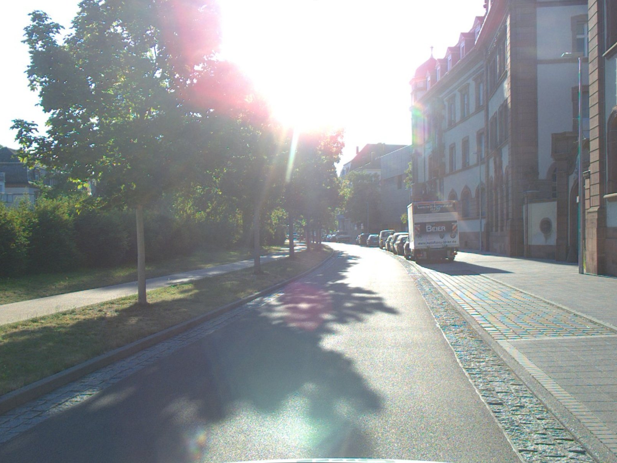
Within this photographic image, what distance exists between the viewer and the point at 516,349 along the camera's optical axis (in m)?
8.14

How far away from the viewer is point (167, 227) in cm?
3150

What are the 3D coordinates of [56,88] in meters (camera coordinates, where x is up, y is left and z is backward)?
(2.44, 4.53, -11.21)

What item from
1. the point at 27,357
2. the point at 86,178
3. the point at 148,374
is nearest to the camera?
the point at 148,374

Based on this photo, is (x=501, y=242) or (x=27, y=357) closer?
(x=27, y=357)

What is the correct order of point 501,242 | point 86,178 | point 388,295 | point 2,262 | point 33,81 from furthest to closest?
1. point 501,242
2. point 2,262
3. point 388,295
4. point 33,81
5. point 86,178

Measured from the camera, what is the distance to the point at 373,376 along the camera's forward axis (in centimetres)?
671

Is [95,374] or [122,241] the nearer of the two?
[95,374]

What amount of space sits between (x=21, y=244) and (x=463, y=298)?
1248 centimetres

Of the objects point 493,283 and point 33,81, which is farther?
point 493,283

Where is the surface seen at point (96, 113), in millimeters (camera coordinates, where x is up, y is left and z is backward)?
(1995, 3743, -11035)

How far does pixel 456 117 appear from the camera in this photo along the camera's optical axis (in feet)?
185

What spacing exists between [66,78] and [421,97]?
6209 cm

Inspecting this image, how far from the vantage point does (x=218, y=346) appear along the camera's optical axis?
8745 mm

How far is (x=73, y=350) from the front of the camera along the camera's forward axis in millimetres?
8268

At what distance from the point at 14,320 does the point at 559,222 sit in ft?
87.2

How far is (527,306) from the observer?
1260 centimetres

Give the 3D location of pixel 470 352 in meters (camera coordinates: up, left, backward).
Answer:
(-1.53, -2.14, -8.23)

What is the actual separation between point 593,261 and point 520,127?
661 inches

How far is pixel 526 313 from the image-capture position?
11.6m

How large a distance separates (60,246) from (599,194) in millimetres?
17860

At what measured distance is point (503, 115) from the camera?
39634 mm

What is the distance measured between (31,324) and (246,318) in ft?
12.6
